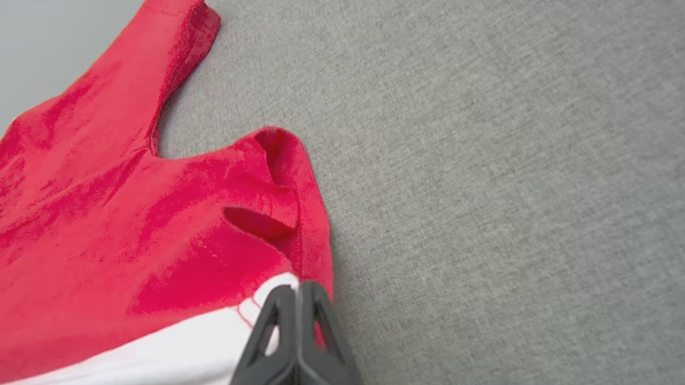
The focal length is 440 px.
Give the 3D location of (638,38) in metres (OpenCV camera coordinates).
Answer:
(0.087, -0.045, 0.146)

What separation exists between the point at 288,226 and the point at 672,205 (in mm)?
116

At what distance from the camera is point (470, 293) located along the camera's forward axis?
13.3cm

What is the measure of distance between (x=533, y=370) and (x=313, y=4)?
0.207 metres

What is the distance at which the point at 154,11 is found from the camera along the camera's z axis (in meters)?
0.325

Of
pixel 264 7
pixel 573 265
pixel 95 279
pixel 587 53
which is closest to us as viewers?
pixel 573 265

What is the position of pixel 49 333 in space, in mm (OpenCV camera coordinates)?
(-124, 59, 167)

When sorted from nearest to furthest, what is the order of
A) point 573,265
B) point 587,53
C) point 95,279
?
point 573,265 < point 587,53 < point 95,279

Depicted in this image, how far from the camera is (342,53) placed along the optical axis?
21.4 cm

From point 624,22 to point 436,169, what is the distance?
0.069 meters

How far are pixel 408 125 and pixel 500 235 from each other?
0.057 metres

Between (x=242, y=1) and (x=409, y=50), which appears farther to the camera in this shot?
(x=242, y=1)

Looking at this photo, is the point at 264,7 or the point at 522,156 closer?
the point at 522,156

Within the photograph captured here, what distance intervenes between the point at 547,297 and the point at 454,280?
2.6cm

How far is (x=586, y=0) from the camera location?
0.161 meters

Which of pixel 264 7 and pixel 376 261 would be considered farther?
pixel 264 7

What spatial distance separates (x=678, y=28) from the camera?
14.2 centimetres

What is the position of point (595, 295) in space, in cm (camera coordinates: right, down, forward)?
(6.5, 2.7, 11.8)

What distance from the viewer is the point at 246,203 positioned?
0.182 meters

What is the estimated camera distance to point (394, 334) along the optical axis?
13.7cm

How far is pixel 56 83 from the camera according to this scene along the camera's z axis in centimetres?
77.3

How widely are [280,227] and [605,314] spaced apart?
0.350 feet

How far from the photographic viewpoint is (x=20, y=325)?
0.605 feet
